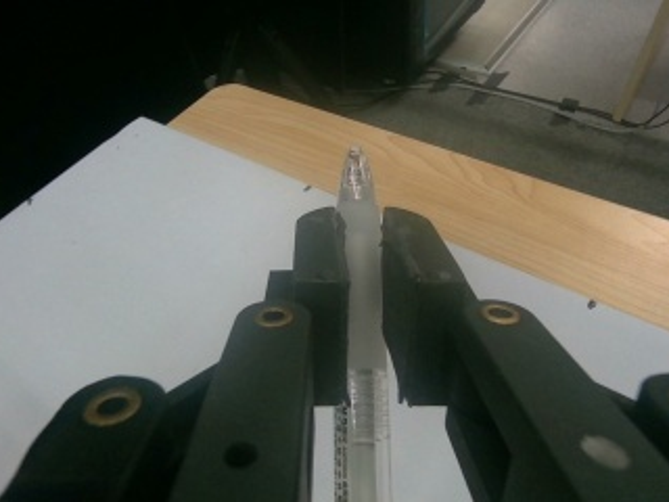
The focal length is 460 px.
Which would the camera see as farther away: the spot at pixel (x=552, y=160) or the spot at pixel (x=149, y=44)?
I'd go with the spot at pixel (x=552, y=160).
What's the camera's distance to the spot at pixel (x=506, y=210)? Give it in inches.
Around 13.1 inches.
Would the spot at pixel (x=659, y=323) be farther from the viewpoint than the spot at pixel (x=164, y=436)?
Yes
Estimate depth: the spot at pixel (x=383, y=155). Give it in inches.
I'd estimate 15.1 inches.
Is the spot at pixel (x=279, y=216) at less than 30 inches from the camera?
Yes
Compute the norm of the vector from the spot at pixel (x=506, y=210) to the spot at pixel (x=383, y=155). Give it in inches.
Around 4.4 inches, point to point.
